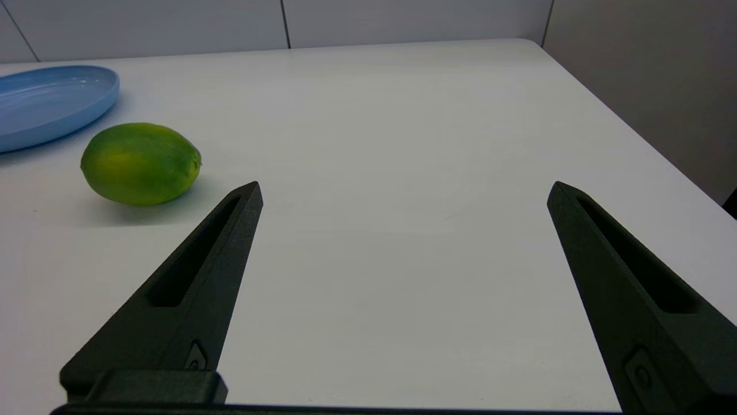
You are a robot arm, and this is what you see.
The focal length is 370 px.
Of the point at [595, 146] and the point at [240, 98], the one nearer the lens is the point at [595, 146].
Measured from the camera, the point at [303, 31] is 59.5 centimetres away.
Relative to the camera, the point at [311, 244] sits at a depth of 28.7 centimetres.
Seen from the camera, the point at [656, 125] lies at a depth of 67.7 centimetres.
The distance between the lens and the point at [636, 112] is 66.5 centimetres.
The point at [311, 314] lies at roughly 24.3 centimetres from the camera.
